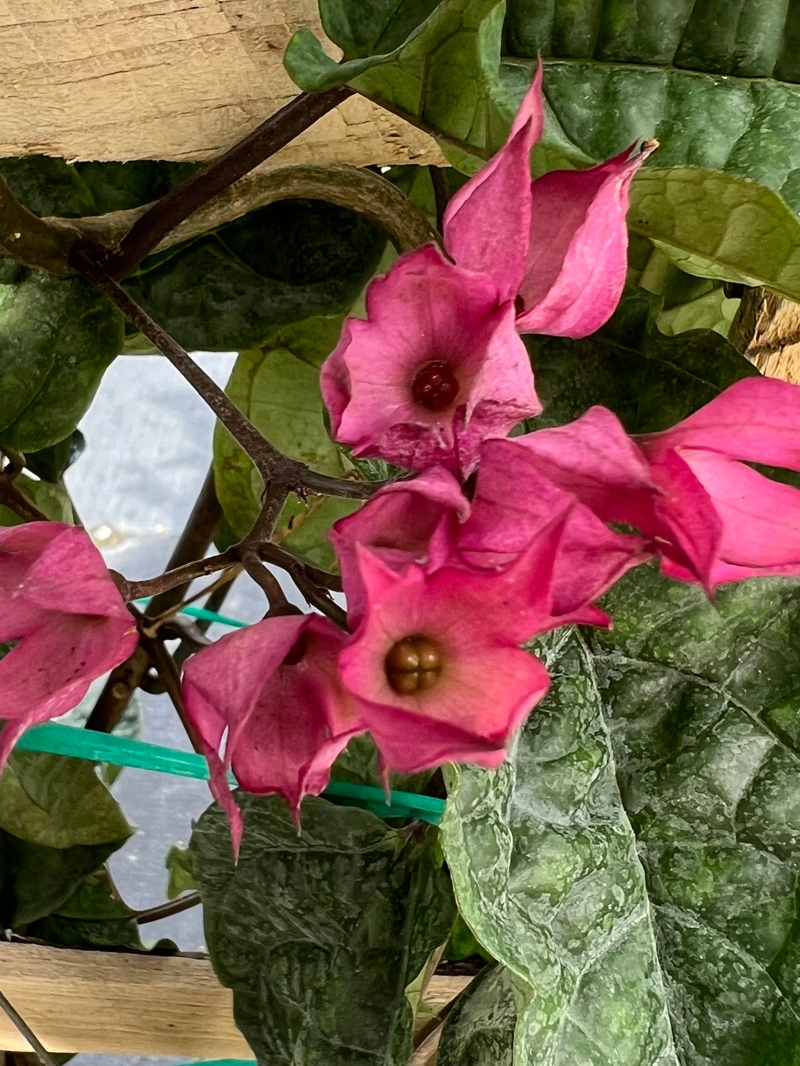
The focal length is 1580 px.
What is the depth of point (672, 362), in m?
0.211
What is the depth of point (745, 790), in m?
0.199
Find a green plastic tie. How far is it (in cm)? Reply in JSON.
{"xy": [199, 767], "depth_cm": 23.7}
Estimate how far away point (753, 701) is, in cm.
20.0
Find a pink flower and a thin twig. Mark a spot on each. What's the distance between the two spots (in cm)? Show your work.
Pink flower: pixel (546, 230), depth ≈ 17.4 cm
Thin twig: pixel (224, 404), depth ≈ 19.7 cm
Offset in the image plane ≈ 4.2 cm
Depth offset = 19.7 − 17.4 = 2.3 cm
Total distance = √(offset in the image plane² + depth offset²) = √(4.2² + 2.3²) = 4.8 cm
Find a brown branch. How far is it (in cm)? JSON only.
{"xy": [284, 189], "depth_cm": 23.3}
